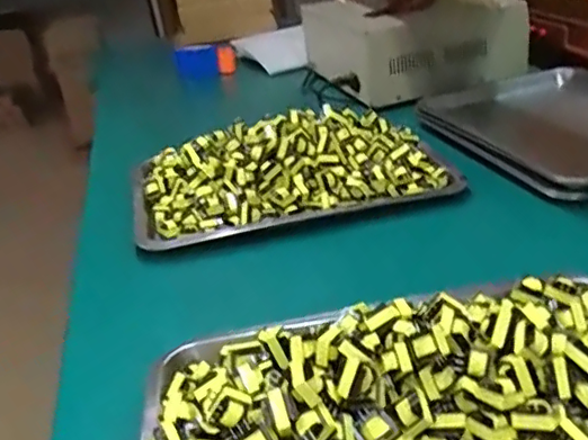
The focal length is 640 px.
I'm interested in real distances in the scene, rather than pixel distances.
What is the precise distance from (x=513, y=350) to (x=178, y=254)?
38.9 cm

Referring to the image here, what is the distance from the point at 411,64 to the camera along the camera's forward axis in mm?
1042

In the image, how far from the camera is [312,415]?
0.37m

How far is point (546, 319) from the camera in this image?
41.7 centimetres

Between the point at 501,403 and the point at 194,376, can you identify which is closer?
the point at 501,403

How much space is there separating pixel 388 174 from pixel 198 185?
22.3 cm

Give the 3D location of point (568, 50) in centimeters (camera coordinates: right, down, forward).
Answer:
(52.2, -32.4, 119.8)

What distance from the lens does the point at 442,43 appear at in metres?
1.04

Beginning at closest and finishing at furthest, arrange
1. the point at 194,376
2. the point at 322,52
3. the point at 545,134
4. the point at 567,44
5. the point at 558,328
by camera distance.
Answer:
the point at 558,328 → the point at 194,376 → the point at 545,134 → the point at 567,44 → the point at 322,52

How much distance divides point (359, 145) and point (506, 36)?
1.532 feet

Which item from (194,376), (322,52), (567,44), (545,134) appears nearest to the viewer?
(194,376)

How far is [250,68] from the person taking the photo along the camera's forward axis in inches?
57.17

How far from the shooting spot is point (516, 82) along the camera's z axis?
1025mm

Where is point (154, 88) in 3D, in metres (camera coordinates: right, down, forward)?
(-0.298, -0.283, 1.388)

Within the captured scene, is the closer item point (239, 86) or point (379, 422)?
point (379, 422)

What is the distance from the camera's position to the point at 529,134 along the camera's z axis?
39.45 inches

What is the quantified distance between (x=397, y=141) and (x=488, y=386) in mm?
453

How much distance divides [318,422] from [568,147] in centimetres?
78.7

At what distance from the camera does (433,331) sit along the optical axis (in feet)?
1.29

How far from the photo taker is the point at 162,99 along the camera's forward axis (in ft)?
4.60

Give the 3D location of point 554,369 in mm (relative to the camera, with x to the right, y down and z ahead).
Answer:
(163, 93, 387)

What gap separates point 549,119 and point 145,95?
824 mm

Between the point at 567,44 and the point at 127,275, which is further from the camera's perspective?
the point at 567,44
